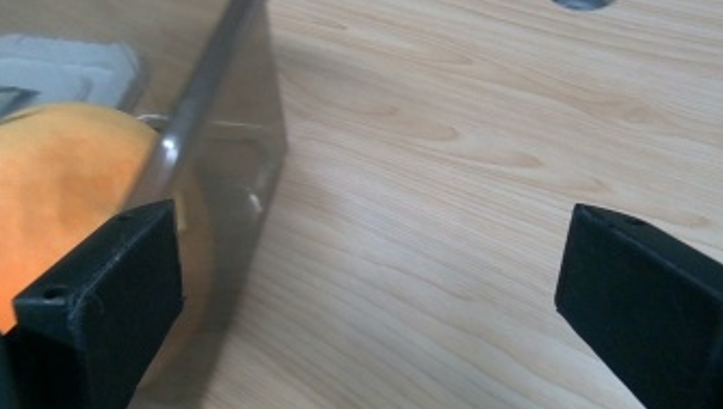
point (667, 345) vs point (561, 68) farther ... point (561, 68)
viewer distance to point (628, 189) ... 27 centimetres
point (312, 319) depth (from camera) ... 24 centimetres
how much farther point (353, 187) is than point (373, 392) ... 6 centimetres
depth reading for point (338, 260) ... 25 centimetres
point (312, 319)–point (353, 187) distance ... 8 centimetres
